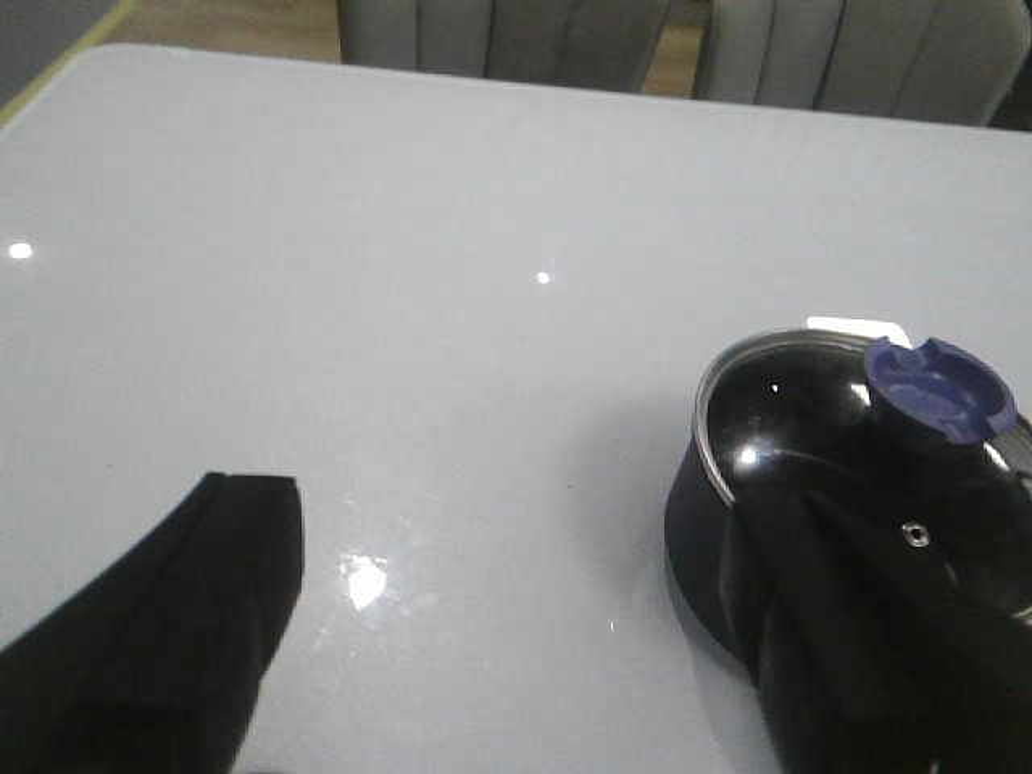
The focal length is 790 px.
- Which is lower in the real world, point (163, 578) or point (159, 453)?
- point (159, 453)
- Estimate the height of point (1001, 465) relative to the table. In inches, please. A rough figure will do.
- 4 inches
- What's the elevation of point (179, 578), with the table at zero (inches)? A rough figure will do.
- 11 inches
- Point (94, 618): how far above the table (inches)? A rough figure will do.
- 11 inches
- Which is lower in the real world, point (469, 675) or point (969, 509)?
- point (469, 675)
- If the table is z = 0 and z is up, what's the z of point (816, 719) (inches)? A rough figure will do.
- 11 inches
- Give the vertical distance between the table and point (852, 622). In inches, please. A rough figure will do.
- 11 inches
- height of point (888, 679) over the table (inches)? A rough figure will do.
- 11 inches
